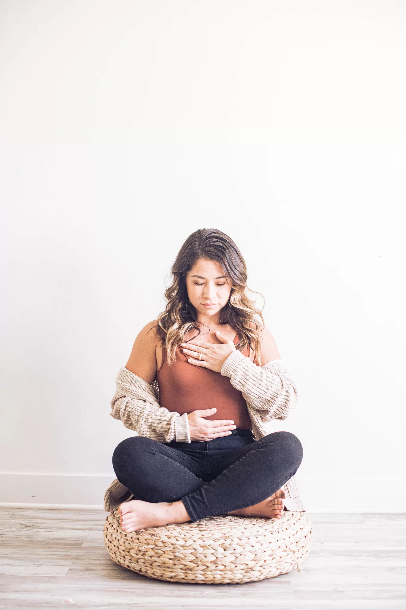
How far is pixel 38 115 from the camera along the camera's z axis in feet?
6.86

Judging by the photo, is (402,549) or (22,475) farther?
(22,475)

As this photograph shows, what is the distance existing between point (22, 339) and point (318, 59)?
167 centimetres

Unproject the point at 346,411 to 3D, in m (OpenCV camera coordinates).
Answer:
(0.59, 0.44, 2.08)

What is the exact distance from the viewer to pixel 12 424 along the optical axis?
2088 millimetres

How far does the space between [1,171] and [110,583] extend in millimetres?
1596

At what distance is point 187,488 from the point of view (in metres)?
1.47

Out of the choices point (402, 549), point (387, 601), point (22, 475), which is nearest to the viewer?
point (387, 601)

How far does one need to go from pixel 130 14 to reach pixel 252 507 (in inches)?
75.7

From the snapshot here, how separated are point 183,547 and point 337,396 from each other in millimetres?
1006

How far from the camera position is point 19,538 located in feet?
5.49

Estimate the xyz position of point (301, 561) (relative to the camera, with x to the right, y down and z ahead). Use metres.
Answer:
(0.28, 0.72, 1.43)

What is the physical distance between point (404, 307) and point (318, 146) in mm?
745

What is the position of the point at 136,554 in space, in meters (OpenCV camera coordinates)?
(-0.18, 0.66, 1.36)

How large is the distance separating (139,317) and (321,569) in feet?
3.65

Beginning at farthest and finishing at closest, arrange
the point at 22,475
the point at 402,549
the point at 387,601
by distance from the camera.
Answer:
the point at 22,475 > the point at 402,549 > the point at 387,601

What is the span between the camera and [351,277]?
2080 millimetres

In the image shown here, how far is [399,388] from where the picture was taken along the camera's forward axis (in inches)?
82.2

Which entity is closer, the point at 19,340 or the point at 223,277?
the point at 223,277

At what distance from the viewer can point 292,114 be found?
2080 millimetres

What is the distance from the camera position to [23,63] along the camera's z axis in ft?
6.85

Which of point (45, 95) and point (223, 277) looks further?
point (45, 95)

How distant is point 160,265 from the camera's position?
208cm
